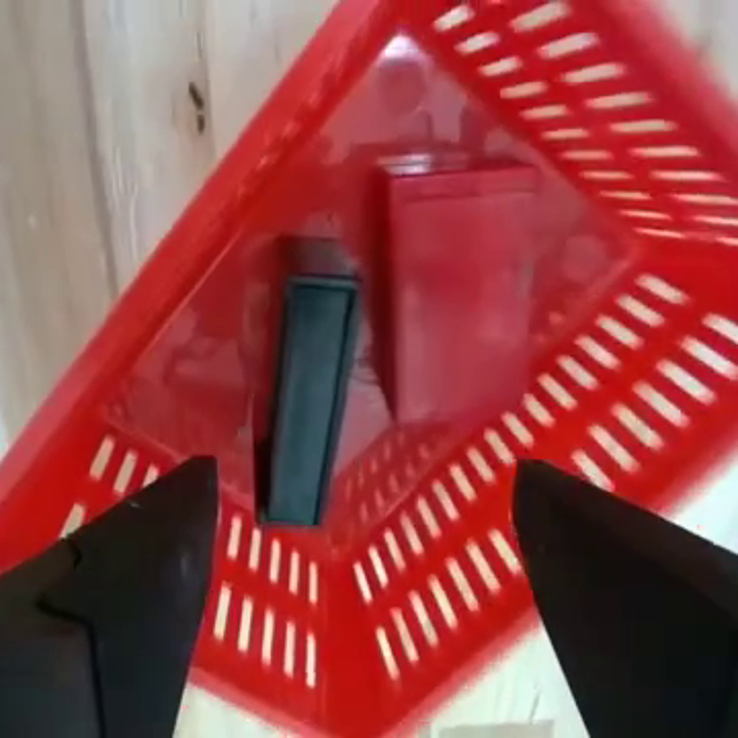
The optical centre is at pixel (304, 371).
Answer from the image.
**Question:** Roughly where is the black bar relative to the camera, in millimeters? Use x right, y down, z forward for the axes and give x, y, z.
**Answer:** (1, 6, 142)

